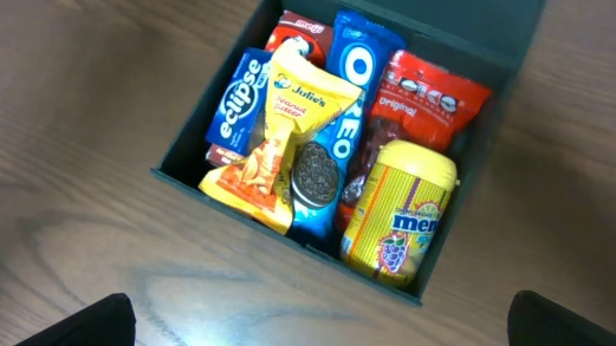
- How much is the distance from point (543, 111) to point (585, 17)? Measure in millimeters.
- 117 mm
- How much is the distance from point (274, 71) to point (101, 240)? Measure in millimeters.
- 210 mm
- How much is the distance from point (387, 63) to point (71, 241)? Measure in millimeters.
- 306 mm
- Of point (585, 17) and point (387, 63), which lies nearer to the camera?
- Point (387, 63)
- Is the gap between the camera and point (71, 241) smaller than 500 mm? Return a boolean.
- True
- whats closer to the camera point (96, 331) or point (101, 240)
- Point (96, 331)
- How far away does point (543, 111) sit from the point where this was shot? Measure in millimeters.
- 345 mm
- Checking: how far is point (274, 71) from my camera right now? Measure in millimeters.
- 278 mm
